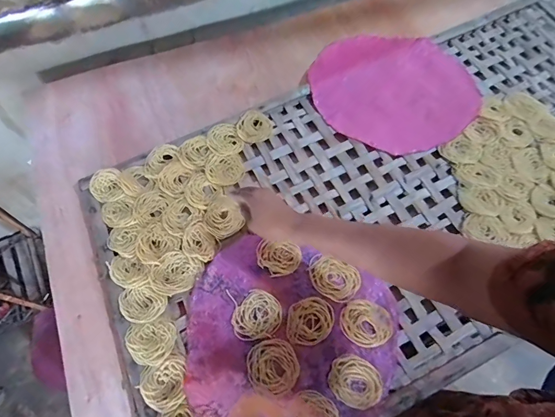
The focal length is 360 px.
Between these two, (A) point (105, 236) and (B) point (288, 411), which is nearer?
(B) point (288, 411)

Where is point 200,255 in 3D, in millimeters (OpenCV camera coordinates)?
(-137, 83, 620)

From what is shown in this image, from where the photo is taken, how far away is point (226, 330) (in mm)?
573

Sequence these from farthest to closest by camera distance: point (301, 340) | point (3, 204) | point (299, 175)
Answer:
point (3, 204) > point (299, 175) > point (301, 340)

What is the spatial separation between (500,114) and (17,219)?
1.511 metres

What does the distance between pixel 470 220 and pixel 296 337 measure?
0.379 metres

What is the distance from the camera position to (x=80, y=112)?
770mm

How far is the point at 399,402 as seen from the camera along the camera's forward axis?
0.528 metres

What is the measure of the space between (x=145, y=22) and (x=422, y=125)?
69.5 centimetres

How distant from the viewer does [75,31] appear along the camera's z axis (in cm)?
82.8

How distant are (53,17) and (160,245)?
2.277 ft

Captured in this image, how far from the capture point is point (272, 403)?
51.8cm

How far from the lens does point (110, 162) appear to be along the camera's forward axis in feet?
2.336

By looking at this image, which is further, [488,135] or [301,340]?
[488,135]

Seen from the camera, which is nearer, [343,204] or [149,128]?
[343,204]

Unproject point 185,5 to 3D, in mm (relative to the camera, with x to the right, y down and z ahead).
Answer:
(-229, -501, 866)

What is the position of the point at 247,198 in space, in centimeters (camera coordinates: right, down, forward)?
(-5.0, -1.6, 57.6)

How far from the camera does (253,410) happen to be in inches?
19.31

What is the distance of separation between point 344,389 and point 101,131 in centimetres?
68.3

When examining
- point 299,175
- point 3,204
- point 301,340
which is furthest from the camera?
point 3,204

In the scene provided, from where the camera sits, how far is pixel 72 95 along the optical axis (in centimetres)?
79.8

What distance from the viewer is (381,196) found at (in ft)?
2.302

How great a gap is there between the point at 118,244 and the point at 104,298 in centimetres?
9.5
